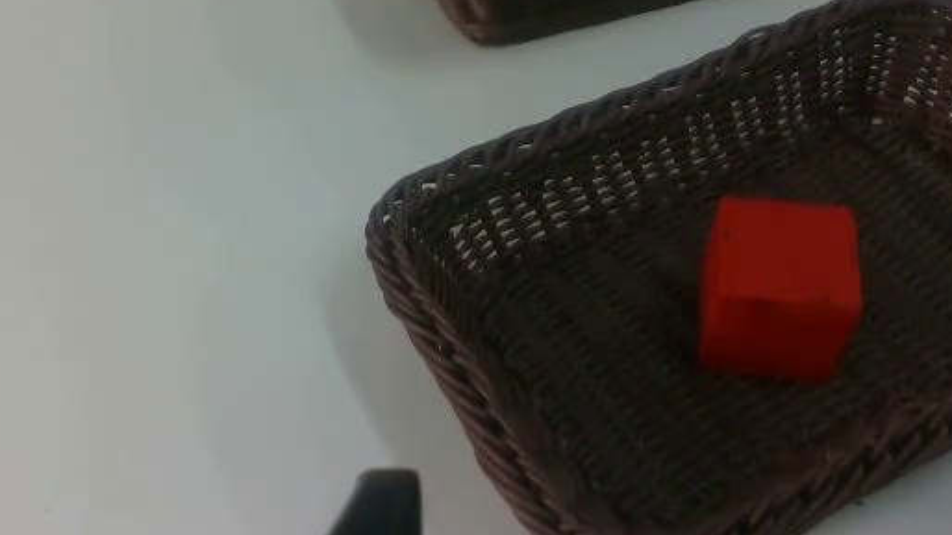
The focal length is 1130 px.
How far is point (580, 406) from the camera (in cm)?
44.6
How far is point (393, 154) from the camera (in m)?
0.56
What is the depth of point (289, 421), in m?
0.46
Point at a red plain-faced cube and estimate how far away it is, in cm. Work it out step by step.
Pixel: (780, 291)
Edge pixels: (774, 376), (790, 203)
Apparent size = √((790 - 774)² + (376 - 203)²) = 174 px
Physical size ≈ 6.8 cm
Distance = focal length × physical size / apparent size = 1130 × 6.8 / 174 = 44.2 cm
